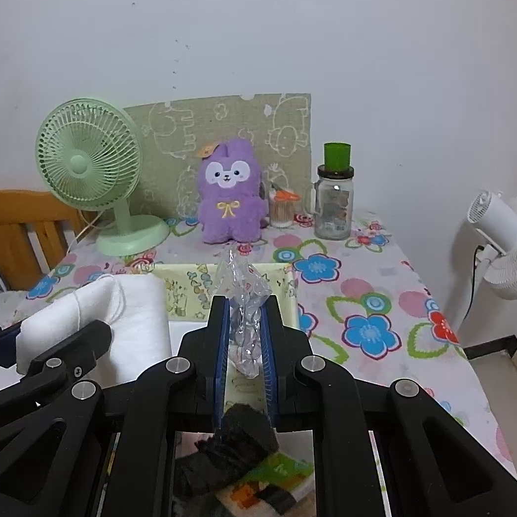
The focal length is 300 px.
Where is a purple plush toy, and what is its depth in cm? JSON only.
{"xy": [233, 209], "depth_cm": 58.7}
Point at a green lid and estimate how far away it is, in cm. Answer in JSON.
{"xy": [337, 152], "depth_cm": 52.6}
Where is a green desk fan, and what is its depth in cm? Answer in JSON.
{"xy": [87, 149], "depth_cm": 45.5}
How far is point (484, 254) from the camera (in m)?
0.566
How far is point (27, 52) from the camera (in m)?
0.561
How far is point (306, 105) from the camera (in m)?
0.618
